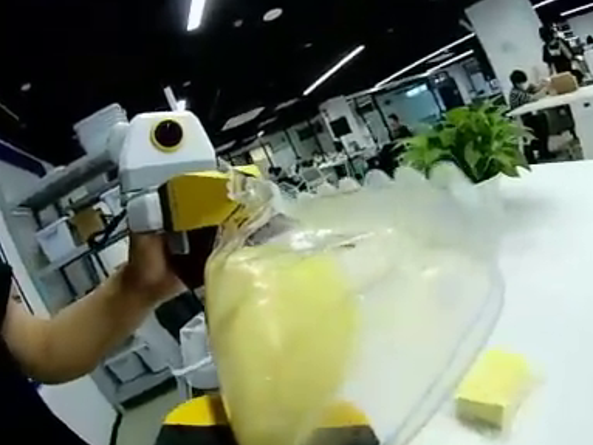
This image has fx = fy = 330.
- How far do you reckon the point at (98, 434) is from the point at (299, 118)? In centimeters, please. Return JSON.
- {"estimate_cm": 516}
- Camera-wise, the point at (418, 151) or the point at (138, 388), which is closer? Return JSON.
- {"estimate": "point at (418, 151)"}
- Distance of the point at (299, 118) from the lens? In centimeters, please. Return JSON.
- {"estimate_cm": 537}
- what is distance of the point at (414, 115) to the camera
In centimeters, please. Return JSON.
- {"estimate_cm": 528}
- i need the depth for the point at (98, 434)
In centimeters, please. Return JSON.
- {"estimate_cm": 147}
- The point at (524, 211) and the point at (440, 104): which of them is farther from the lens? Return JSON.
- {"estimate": "point at (440, 104)"}
